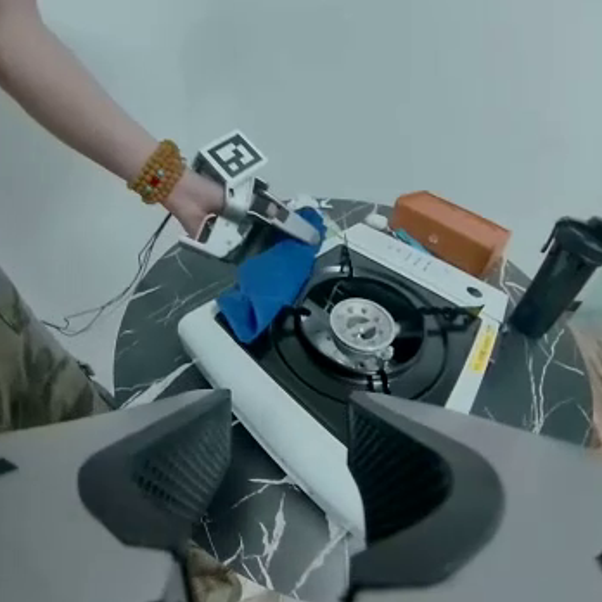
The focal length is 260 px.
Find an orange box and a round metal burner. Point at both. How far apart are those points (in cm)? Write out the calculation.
Orange box: pixel (467, 241), depth ≈ 45.6 cm
Round metal burner: pixel (364, 327), depth ≈ 25.7 cm
Difference across the image ≈ 29.8 cm
Depth difference = 45.6 − 25.7 = 19.9 cm
Total distance = √(difference across the image² + depth difference²) = √(29.8² + 19.9²) = 35.8 cm
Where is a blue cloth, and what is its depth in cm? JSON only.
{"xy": [248, 305], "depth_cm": 27.1}
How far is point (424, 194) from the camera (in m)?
0.613
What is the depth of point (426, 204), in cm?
56.4
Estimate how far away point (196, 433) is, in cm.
8.0
